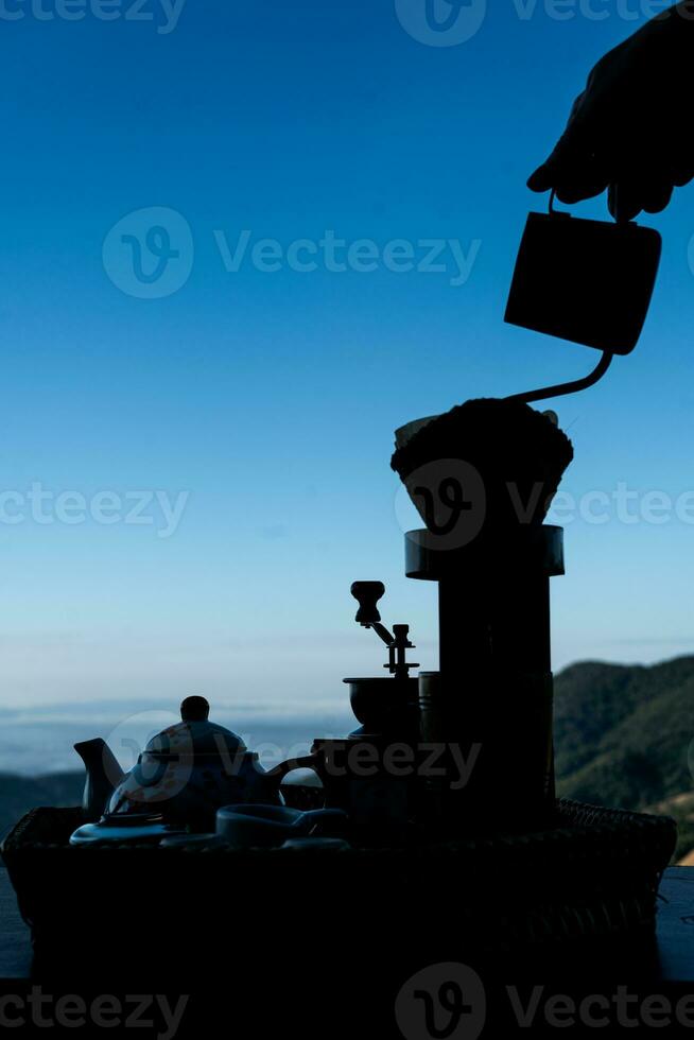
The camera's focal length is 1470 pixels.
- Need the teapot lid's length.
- 0.066 metres
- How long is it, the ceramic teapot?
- 0.157 metres
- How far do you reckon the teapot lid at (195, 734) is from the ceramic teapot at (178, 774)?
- 0.038 metres
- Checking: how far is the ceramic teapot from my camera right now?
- 1.083 metres
